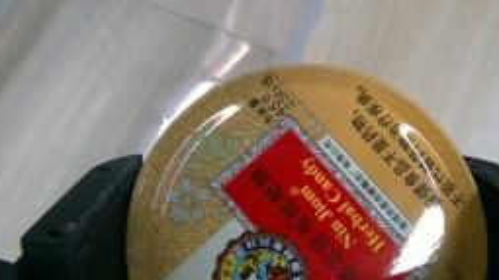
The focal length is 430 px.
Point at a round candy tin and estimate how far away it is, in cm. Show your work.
Pixel: (308, 224)
Edges: (128, 227), (484, 227)
Apparent size = 484 - 128 = 356 px
Physical size ≈ 6.8 cm
Distance = focal length · physical size / apparent size = 430 · 6.8 / 356 = 8.2 cm
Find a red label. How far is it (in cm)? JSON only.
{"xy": [286, 192], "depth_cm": 7.9}
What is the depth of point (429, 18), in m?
0.276
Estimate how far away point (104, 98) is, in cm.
26.4
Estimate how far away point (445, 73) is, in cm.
26.5
